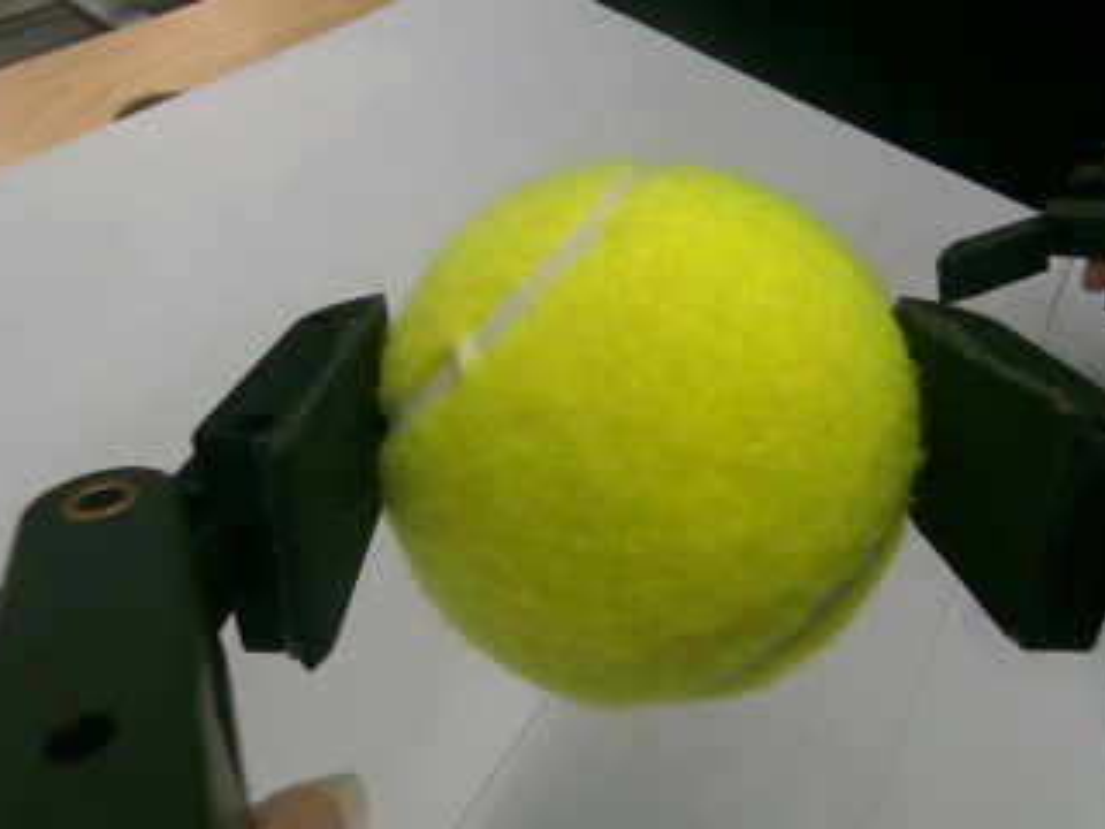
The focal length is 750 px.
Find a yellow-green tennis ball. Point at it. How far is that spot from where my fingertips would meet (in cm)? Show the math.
Where the fingertips would meet: pixel (623, 382), depth ~ 10.8 cm
Yellow-green tennis ball: pixel (654, 443), depth ~ 7.9 cm
Forward = object depth - fingertip depth = 7.9 - 10.8 = -2.9 cm
Right of the fingertips ~ 0.2 cm
Down from the fingertips ~ 0.8 cm
Distance = sqrt(forward**2 + right**2 + down**2) = sqrt((-2.9)**2 + 0.2**2 + 0.8**2) = 3.0 cm
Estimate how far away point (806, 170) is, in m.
0.408
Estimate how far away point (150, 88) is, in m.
0.390
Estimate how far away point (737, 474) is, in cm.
8.0
